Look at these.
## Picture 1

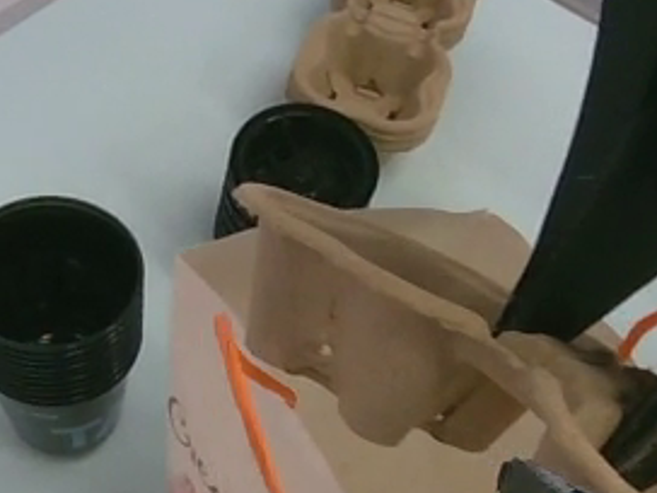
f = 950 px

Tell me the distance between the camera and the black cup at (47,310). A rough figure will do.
492 mm
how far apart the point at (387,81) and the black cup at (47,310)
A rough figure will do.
336 mm
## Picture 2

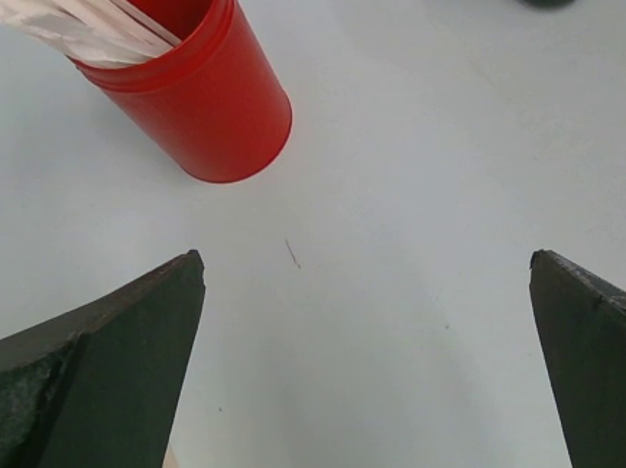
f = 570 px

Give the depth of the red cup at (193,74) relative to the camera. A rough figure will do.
334 mm
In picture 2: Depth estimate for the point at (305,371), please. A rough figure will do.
393 mm
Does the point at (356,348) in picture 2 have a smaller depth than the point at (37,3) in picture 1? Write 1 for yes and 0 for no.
1
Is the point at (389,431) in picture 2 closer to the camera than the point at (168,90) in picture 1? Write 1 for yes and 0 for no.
1
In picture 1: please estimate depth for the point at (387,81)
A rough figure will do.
722 mm
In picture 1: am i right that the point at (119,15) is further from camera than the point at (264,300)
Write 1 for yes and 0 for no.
1
